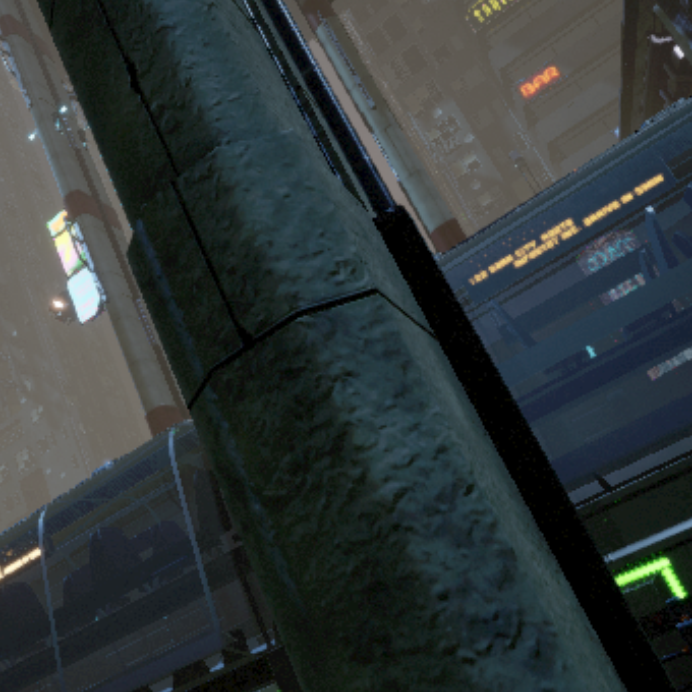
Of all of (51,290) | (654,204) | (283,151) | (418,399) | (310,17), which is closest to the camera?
(418,399)

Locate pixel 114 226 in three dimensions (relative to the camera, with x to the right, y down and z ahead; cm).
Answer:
(-883, -441, 2497)

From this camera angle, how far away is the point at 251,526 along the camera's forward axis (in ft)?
6.40

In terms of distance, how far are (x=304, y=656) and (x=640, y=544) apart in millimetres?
4169

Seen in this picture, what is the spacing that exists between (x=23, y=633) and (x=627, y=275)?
8.39 meters

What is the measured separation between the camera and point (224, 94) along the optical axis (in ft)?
7.58

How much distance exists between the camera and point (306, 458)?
183 centimetres

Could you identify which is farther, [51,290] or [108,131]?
[51,290]

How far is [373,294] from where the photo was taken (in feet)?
6.57

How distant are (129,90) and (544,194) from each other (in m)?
5.45

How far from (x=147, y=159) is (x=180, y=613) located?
1401 inches

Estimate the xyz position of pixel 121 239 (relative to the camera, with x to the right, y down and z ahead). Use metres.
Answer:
(-8.59, -3.94, 24.90)

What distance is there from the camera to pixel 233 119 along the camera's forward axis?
7.44ft

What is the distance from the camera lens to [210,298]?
205 centimetres

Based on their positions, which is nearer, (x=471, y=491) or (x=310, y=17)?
(x=471, y=491)

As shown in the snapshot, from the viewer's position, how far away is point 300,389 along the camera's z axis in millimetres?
1875

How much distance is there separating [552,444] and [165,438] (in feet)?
37.0

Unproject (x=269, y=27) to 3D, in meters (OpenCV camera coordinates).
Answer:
(-0.45, -1.79, 3.90)

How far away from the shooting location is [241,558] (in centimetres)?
739

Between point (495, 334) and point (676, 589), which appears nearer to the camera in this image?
point (676, 589)

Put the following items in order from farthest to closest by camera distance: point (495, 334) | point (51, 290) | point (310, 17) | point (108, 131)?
point (51, 290) > point (310, 17) > point (495, 334) > point (108, 131)

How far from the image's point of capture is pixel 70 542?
36942mm

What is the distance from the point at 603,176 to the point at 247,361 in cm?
590
